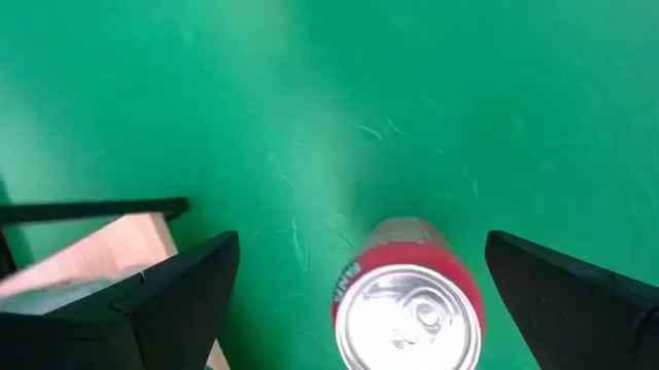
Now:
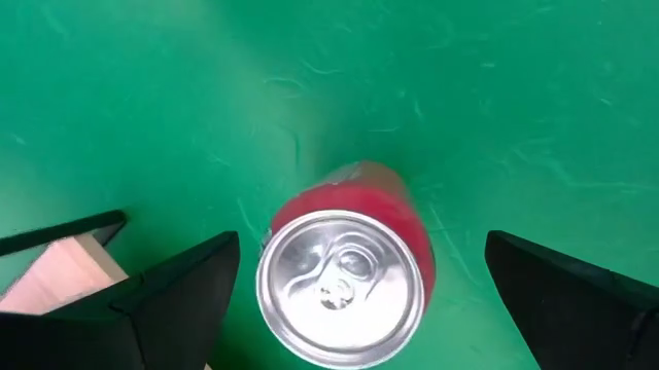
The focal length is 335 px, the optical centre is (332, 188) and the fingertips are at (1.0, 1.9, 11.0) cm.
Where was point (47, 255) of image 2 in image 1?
[119, 222]
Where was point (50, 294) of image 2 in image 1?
[112, 259]
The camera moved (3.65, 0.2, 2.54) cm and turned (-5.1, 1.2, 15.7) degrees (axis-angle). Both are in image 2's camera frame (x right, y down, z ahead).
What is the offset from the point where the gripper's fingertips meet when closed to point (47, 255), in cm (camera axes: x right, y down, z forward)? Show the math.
Match in image 1: (119, 222)
Lens distortion: small
Corrected for the turn = (119, 222) rotated by (5.1, -1.2, -15.7) degrees = (125, 250)
Shift in x = 125 - 47 = 78 px
Pixels from centre = 125 - 332 = -207 px
Depth = (focal length · move right - pixels from centre · move ahead) / shift = (335 · 3.65 - (-207) · 2.54) / 78 = (1222.75 - (-525.78)) / 78 = 1748.53 / 78 = 22.4 cm
Right of the camera ≈ -19.3 cm
Down from the camera ≈ 4.5 cm
Offset = (right, down, depth) - fingertips = (-19.3, 4.5, 22.4) - (1.0, 1.9, 11.0) = (-20.3, 2.6, 11.4) cm
If I closed now, would that point be between the fingertips? no
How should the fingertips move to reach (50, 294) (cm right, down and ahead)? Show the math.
Match in image 1: (112, 259)
Lens distortion: small
Corrected for the turn = (112, 259) rotated by (5.1, -1.2, -15.7) degrees = (130, 286)
Shift in x = 130 - 50 = 80 px
Pixels from centre = 130 - 332 = -202 px
Depth = (focal length · move right - pixels from centre · move ahead) / shift = (335 · 3.65 - (-202) · 2.54) / 80 = (1222.75 - (-513.08)) / 80 = 1735.83 / 80 = 21.7 cm
Right of the camera ≈ -18.5 cm
Down from the camera ≈ 6.9 cm
Offset = (right, down, depth) - fingertips = (-18.5, 6.9, 21.7) - (1.0, 1.9, 11.0) = (-19.5, 5.0, 10.7) cm
If I closed now, would that point be between the fingertips? no
